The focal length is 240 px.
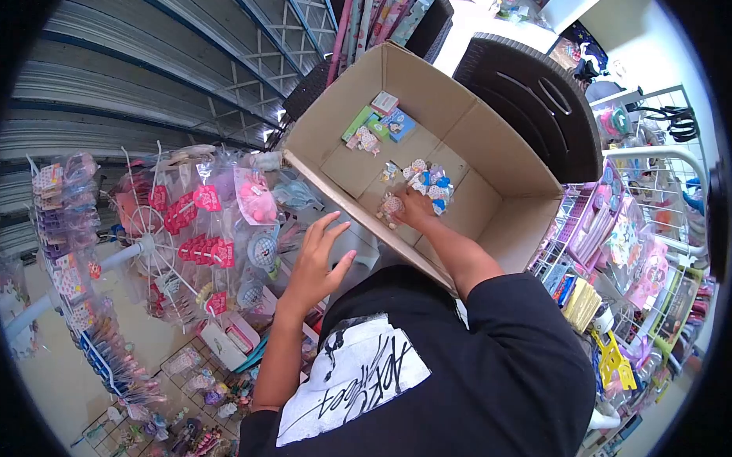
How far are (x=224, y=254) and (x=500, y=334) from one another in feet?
1.294

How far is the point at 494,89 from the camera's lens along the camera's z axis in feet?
1.435

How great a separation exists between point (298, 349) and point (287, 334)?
39 millimetres

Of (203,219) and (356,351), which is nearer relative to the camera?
(356,351)

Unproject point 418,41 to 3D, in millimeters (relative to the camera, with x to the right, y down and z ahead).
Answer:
(143, -488, 478)

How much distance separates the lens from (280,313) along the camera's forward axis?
36.5 centimetres

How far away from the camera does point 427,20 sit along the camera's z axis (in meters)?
0.405

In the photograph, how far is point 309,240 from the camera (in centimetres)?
39.4

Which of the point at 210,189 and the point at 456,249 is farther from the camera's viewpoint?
the point at 456,249

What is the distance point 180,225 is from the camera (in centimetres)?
32.5

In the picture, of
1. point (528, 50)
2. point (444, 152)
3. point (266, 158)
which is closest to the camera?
point (528, 50)

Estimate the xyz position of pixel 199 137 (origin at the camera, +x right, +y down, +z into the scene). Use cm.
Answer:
(-65.6, -35.5, 73.4)

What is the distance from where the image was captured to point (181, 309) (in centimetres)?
35.0

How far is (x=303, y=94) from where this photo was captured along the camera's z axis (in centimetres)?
75.7

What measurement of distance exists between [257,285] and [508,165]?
2.140ft

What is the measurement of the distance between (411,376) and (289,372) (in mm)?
248

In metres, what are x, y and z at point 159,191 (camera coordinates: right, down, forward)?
(-0.373, -0.064, 0.314)

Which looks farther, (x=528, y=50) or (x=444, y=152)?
(x=444, y=152)

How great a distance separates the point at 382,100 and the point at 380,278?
1.769 ft

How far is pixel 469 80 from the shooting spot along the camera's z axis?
1.400 ft

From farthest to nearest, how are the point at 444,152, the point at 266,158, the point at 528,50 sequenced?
the point at 444,152 > the point at 266,158 > the point at 528,50

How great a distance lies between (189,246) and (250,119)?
0.874 meters

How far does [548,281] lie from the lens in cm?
40.1
